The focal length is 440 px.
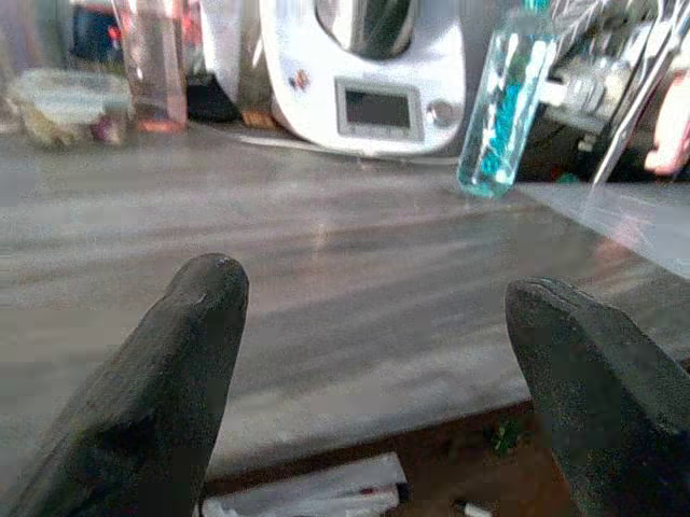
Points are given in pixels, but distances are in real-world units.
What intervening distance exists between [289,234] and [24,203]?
211mm

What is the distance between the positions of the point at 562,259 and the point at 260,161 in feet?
1.127

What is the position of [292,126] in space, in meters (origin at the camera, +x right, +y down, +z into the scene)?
(-0.070, -0.164, 0.552)

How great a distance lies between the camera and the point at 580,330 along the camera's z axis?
0.074 meters

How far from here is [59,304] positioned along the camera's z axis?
0.246m

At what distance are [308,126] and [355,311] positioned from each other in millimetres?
339

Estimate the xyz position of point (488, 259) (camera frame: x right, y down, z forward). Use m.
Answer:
(0.122, 0.002, 0.380)

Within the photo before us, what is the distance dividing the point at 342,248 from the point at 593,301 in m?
0.276

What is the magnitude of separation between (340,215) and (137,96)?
13.84 inches

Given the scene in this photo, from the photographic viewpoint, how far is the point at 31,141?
0.465 m

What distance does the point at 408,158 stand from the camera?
60.3 centimetres

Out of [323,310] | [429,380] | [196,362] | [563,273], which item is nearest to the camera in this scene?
[196,362]

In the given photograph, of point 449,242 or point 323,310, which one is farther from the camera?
point 449,242

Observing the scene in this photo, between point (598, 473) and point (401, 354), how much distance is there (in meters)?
0.184

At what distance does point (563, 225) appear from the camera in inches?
19.15

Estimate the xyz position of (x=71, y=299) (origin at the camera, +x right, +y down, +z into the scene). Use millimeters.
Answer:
(-159, 25, 250)

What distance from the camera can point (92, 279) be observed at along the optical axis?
270 mm

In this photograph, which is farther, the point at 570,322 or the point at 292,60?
the point at 292,60

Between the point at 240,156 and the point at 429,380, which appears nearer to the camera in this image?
the point at 429,380

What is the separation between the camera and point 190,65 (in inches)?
25.00

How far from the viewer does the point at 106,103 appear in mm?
450

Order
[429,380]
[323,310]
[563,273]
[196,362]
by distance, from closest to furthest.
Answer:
[196,362]
[429,380]
[323,310]
[563,273]

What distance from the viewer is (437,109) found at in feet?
1.967
